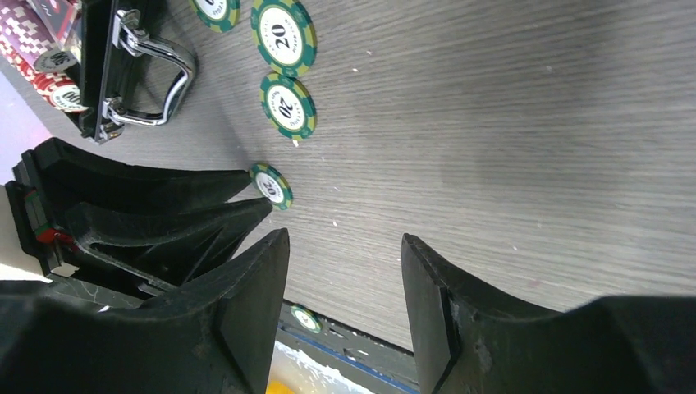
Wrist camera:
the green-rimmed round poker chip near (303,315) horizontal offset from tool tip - Left 0.047 m.
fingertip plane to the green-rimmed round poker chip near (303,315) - 0.060 m.
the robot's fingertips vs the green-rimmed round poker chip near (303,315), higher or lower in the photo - Higher.
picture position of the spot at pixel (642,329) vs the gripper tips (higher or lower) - Lower.
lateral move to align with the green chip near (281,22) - Left 0.029 m.
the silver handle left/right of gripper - Left.
